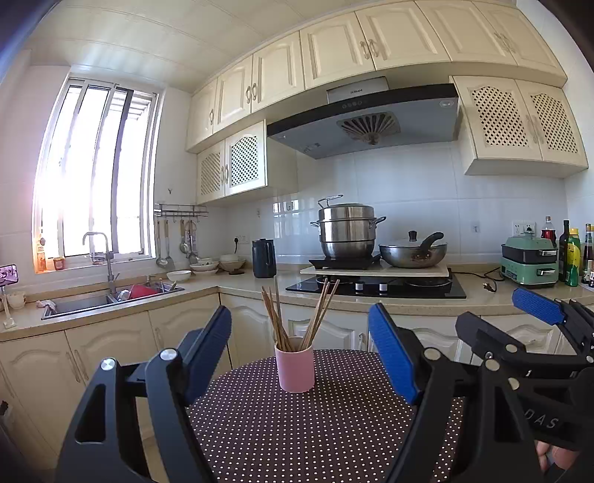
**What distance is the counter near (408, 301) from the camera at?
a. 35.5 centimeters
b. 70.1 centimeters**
b

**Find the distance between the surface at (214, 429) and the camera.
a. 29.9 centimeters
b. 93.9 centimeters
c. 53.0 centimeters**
a

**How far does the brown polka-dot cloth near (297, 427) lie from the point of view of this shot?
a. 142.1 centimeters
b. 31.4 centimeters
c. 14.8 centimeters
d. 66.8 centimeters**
b

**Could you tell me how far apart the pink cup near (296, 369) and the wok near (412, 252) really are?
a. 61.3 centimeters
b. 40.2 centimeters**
a

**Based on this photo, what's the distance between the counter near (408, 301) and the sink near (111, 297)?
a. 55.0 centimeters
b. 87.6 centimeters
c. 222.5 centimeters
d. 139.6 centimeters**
d

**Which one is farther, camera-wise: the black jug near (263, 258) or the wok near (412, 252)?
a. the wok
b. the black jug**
b

